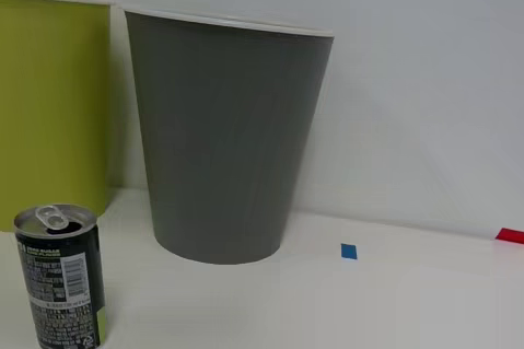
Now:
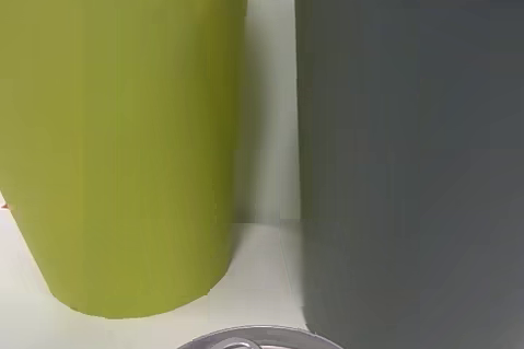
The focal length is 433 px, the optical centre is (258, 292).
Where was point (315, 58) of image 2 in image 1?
[137, 70]
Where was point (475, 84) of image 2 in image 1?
[198, 82]
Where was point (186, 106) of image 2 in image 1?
[72, 93]
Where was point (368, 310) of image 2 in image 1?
[179, 207]
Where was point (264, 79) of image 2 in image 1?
[126, 88]
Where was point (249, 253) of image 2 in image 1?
[120, 203]
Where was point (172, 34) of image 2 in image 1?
[63, 53]
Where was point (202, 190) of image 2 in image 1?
[84, 147]
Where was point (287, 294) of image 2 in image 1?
[143, 222]
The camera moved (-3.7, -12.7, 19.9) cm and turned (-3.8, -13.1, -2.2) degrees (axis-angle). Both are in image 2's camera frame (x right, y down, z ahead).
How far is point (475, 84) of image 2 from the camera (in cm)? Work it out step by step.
In image 1: (198, 82)
Lens distortion: small
Corrected for the turn = (198, 82) rotated by (3.8, 13.1, 2.2) degrees = (306, 46)
Parallax in x = 306 - 475 = -169 px
Pixels from centre = 306 - 258 = 48 px
Depth = (focal length * move right - pixels from centre * move ahead) / parallax = (433 * (-3.7) - 48 * 19.9) / (-169) = (-1602.1 - 955.2) / (-169) = -2557.3 / (-169) = 15.1 cm
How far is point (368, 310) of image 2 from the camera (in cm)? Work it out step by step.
In image 1: (179, 207)
Lens distortion: small
Corrected for the turn = (179, 207) rotated by (3.8, 13.1, 2.2) degrees = (282, 177)
Parallax in y = 177 - 310 = -133 px
Pixels from centre = 177 - 292 = -115 px
Depth = (focal length * move down - pixels from centre * move ahead) / parallax = (433 * (-12.7) - (-115) * 19.9) / (-133) = (-5499.1 - (-2288.5)) / (-133) = -3210.6 / (-133) = 24.1 cm
